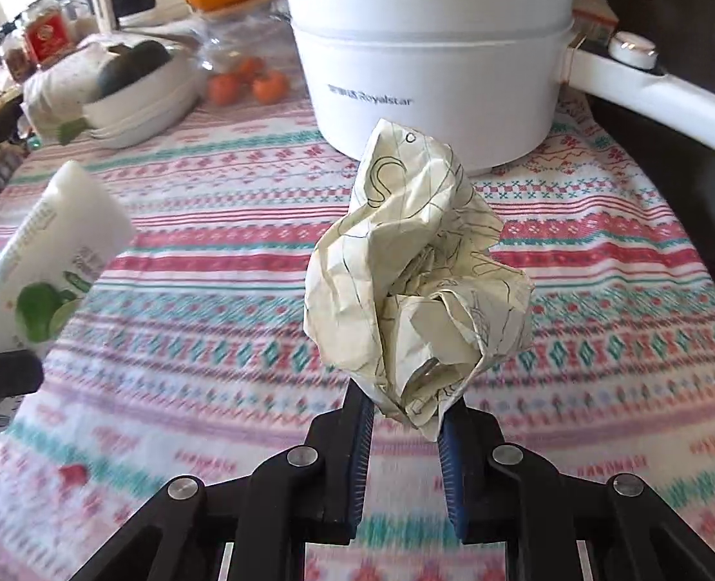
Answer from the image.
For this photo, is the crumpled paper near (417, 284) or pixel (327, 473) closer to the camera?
pixel (327, 473)
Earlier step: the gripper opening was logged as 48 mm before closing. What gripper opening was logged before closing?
48 mm
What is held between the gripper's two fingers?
A crumpled piece of paper
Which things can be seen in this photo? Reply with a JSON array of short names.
["crumpled paper", "black gripper", "white pot with handle", "patterned tablecloth", "white printed container", "white bowl", "orange-red round items in a clear bag", "jar with red label"]
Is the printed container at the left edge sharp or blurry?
Slightly blurry
